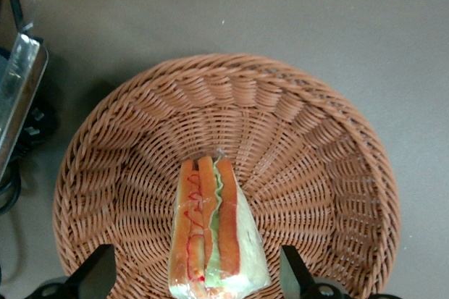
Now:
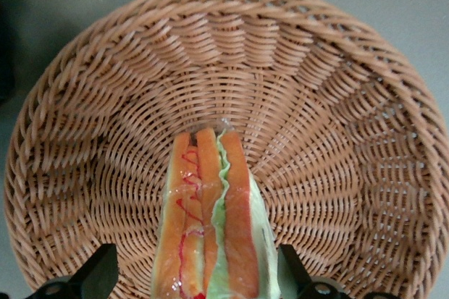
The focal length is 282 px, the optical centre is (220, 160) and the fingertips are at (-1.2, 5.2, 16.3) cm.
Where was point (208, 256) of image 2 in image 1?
[206, 250]
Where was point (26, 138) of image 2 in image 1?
[71, 169]
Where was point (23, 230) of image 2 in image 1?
[67, 239]
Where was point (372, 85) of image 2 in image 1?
[328, 120]
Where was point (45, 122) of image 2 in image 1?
[85, 156]
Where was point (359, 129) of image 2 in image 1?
[326, 152]
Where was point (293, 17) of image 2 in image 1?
[265, 76]
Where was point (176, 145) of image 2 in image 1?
[183, 170]
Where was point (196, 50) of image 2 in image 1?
[196, 98]
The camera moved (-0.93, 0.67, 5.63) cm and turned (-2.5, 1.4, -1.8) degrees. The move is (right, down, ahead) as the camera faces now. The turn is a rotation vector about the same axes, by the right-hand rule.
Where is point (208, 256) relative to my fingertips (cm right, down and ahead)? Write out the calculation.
Match in image 1: (206, 250)
Lens distortion: small
With the camera's turn undone = (206, 250) rotated by (2.5, -1.4, 1.8) degrees = (197, 236)
Parallax in y = 236 - 256 = -20 px
Pixels from centre = 236 - 160 = 76 px
Depth = (focal length * move down - pixels from centre * move ahead) / parallax = (282 * 0.67 - 76 * 5.63) / (-20) = (188.94 - 427.88) / (-20) = -238.94 / (-20) = 11.9 cm
Right of the camera = (x - centre x) * depth / focal length = (208 - 220) * 11.9 / 282 = -0.5 cm
Down from the camera = (y - centre y) * depth / focal length = (256 - 160) * 11.9 / 282 = 4.1 cm
Offset = (right, down, depth) - fingertips = (-0.5, 4.1, 11.9) - (-1.2, 5.2, 16.3) = (0.7, -1.1, -4.4) cm
Would the fingertips close on that exact spot? no
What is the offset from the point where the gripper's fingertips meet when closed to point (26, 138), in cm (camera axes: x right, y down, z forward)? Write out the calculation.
Match in image 1: (71, 169)
Lens distortion: small
With the camera's turn undone = (71, 169) rotated by (2.5, -1.4, 1.8) degrees = (62, 152)
Parallax in x = 62 - 26 = 36 px
Pixels from centre = 62 - 220 = -158 px
Depth = (focal length * move right - pixels from centre * move ahead) / parallax = (282 * (-0.93) - (-158) * 5.63) / 36 = (-262.26 - (-889.54)) / 36 = 627.28 / 36 = 17.4 cm
Right of the camera = (x - centre x) * depth / focal length = (26 - 220) * 17.4 / 282 = -12.0 cm
Down from the camera = (y - centre y) * depth / focal length = (138 - 160) * 17.4 / 282 = -1.4 cm
Offset = (right, down, depth) - fingertips = (-12.0, -1.4, 17.4) - (-1.2, 5.2, 16.3) = (-10.8, -6.6, 1.1) cm
Would the fingertips close on that exact spot? no
